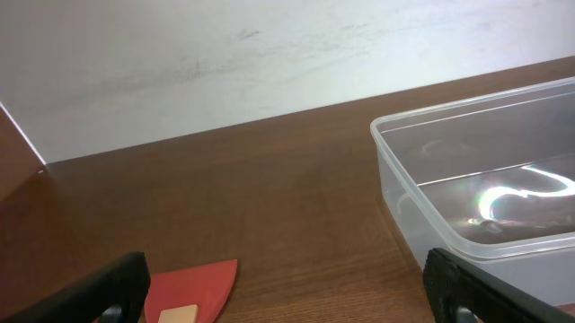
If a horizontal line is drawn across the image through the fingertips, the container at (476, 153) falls above it.
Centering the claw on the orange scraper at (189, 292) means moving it 10 cm left and 16 cm down.
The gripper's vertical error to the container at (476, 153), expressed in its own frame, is 7 cm down.
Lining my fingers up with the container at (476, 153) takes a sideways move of 22 cm right.
